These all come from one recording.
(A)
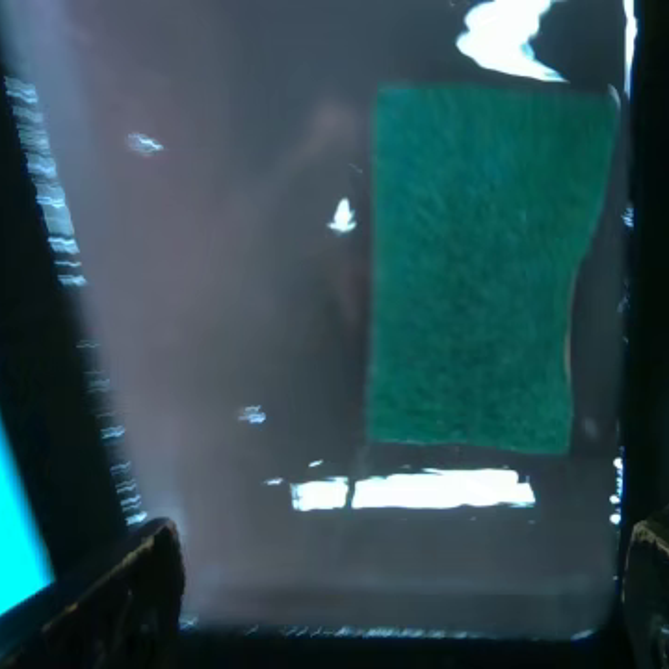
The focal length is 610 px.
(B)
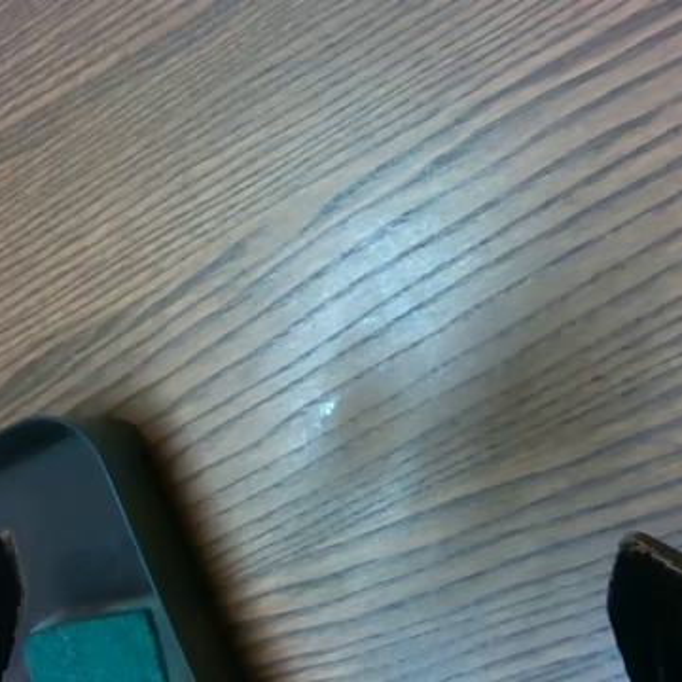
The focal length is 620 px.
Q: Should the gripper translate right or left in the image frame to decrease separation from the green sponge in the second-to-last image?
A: right
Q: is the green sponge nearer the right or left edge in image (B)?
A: left
